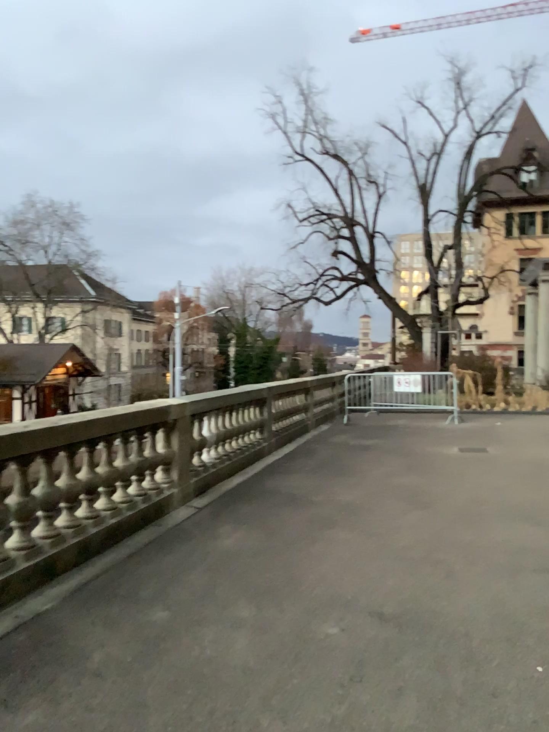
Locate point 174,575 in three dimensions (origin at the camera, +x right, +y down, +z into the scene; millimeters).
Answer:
(-678, 1486, 4152)

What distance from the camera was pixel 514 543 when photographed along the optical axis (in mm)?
4625

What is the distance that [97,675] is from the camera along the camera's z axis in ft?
9.40

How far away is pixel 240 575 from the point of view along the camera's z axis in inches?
163

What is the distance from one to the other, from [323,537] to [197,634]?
1860 mm

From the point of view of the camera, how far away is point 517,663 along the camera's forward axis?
9.47 feet

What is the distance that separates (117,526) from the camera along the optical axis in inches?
190

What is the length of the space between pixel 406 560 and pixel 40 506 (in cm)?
259

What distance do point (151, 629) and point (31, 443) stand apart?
144 centimetres

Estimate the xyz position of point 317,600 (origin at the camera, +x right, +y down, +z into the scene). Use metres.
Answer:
(0.27, 1.48, 3.69)

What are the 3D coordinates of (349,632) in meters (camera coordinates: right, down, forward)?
(0.41, 1.48, 3.27)

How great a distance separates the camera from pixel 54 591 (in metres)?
3.81

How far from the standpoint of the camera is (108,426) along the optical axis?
4805mm

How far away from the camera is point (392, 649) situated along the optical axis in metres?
3.05

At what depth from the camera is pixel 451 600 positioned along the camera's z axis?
11.9 feet
